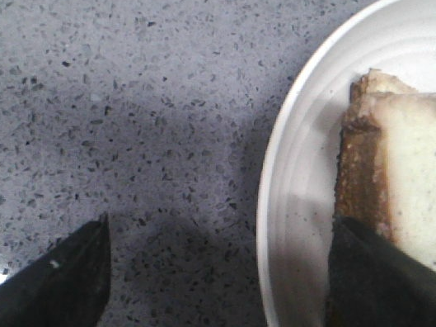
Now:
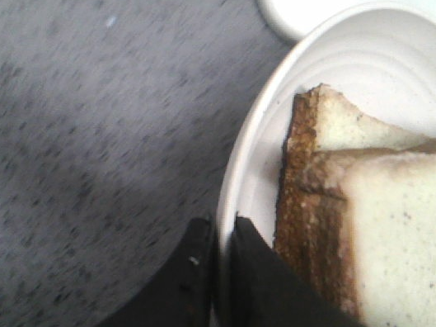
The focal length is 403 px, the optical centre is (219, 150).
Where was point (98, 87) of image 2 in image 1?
[235, 25]
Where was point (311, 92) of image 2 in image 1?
moved
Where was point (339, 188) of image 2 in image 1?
moved
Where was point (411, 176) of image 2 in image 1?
moved
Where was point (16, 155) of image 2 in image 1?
[164, 106]
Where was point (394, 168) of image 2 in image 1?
moved
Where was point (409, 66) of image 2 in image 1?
out of view
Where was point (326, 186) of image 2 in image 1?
moved
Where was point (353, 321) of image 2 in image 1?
on the gripper
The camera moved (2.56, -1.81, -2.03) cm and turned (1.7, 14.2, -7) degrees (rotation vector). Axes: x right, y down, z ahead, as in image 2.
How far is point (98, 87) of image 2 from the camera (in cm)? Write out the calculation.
Same point in image 1: (235, 25)
Lens distortion: small
Corrected for the turn = (235, 25) rotated by (-1.7, -14.2, 7) degrees = (149, 33)
Disparity in y = 33 − 87 = -54 px
Pixels from centre = 33 − 150 = -117 px
Depth = (focal length × move down − pixels from centre × move ahead) / disparity = (403 × (-1.81) − (-117) × (-2.03)) / (-54) = (-729.43 − 237.51) / (-54) = -966.94 / (-54) = 17.9 cm
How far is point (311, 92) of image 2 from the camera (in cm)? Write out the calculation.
Same point in image 1: it moved, so can't triangulate
Estimated depth ≈ 15.6 cm
